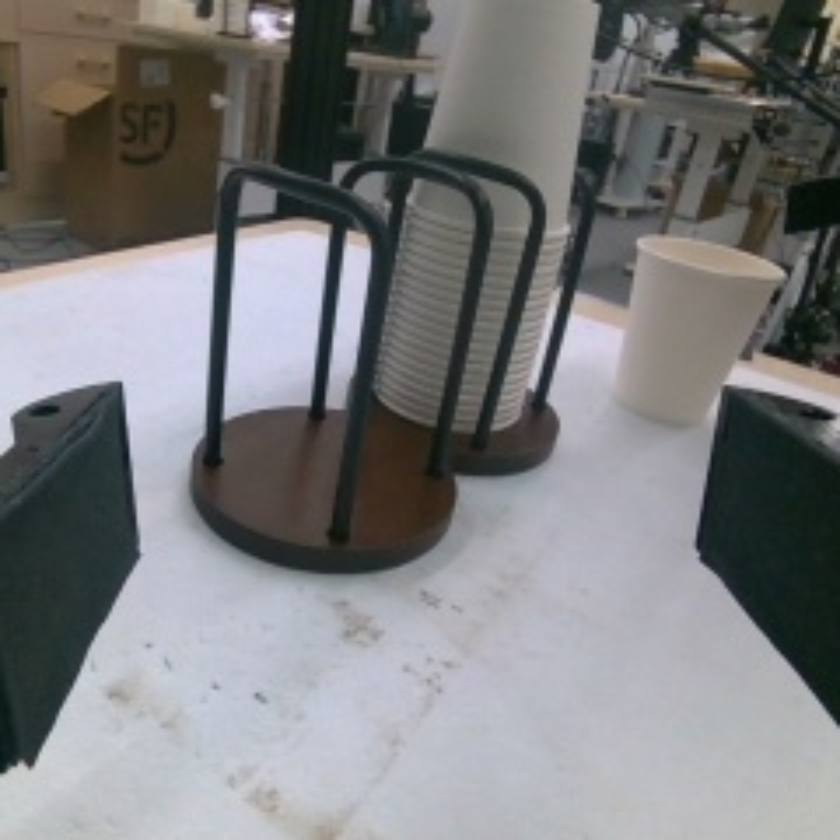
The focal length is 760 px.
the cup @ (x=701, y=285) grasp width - 0.061 m
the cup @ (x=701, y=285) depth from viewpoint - 0.388 m
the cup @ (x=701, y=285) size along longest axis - 0.112 m
